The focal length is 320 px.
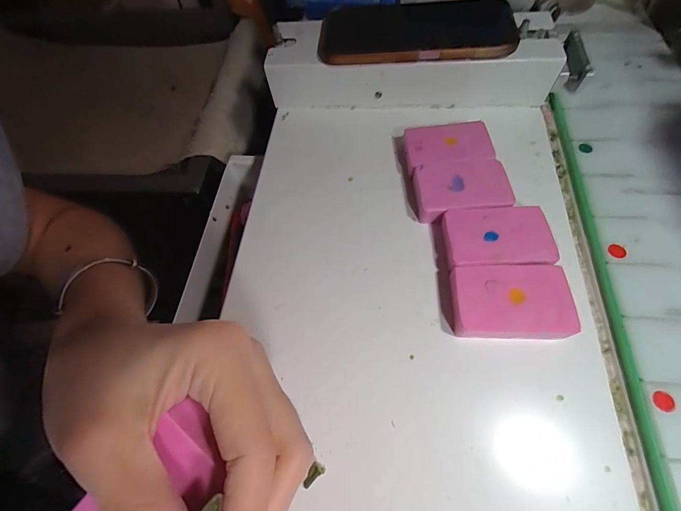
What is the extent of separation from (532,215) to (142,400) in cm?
24.8

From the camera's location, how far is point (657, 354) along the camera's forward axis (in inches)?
7.50

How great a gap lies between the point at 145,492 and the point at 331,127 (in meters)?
0.29

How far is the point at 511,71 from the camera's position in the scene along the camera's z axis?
27.2 centimetres

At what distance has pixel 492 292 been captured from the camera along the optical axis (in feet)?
0.68

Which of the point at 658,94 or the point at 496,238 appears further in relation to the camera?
the point at 658,94

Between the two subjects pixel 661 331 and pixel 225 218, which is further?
pixel 225 218

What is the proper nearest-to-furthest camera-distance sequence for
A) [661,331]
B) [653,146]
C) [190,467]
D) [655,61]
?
[190,467] → [661,331] → [653,146] → [655,61]

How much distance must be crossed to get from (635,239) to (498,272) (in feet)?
0.35

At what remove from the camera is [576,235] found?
0.24 m

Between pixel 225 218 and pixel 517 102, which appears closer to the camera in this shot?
pixel 517 102

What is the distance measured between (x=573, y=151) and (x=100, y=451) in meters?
0.34

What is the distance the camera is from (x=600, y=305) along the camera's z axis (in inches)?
8.48

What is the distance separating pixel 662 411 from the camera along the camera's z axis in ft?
0.59

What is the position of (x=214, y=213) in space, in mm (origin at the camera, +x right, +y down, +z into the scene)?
(-131, -44, 336)

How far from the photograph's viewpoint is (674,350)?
0.623 feet

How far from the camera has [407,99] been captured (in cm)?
30.6

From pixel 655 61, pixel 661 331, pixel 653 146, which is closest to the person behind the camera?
pixel 661 331

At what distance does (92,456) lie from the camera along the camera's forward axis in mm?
96

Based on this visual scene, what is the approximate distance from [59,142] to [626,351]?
0.80 metres

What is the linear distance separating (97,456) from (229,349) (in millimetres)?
46

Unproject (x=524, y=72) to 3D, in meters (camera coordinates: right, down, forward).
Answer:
(0.155, -0.154, 0.271)

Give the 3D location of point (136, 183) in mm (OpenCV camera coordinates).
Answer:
(-254, -89, 400)
